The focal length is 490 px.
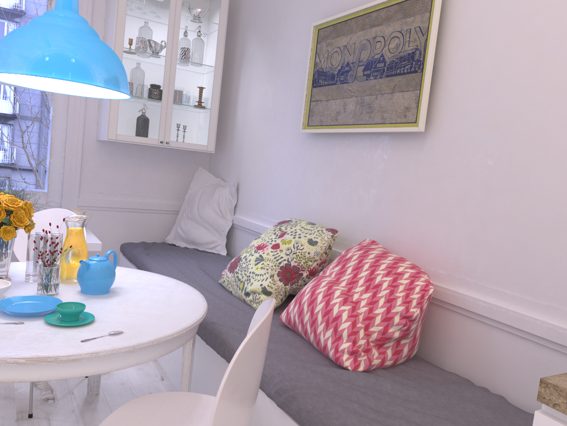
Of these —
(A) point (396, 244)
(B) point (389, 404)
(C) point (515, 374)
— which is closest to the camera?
(B) point (389, 404)

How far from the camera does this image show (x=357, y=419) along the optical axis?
141 centimetres

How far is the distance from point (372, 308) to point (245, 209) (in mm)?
1918

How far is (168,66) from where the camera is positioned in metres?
3.60

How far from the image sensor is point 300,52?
3.07 metres

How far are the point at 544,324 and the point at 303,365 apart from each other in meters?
0.82

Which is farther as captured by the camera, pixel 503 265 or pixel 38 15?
pixel 38 15

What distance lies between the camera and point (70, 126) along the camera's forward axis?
145 inches

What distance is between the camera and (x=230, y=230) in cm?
384

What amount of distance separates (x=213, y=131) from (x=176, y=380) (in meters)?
1.99

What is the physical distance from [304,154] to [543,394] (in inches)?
86.3

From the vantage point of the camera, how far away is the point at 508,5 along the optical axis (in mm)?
1817

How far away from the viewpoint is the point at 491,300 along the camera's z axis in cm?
180

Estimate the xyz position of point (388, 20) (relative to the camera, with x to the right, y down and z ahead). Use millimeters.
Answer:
(490, -894, 2281)

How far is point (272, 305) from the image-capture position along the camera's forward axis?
1214 mm

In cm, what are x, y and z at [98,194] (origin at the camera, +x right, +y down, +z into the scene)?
(-145, -14, 385)

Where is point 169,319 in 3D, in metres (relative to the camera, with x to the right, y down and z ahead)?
(-0.39, 0.36, 1.67)

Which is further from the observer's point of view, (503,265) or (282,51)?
(282,51)

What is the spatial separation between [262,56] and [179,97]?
695 millimetres

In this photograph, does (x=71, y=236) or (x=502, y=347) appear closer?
(x=502, y=347)

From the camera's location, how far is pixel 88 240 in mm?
2961

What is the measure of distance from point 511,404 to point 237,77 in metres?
3.00

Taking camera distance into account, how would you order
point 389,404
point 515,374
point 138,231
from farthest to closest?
point 138,231 → point 515,374 → point 389,404
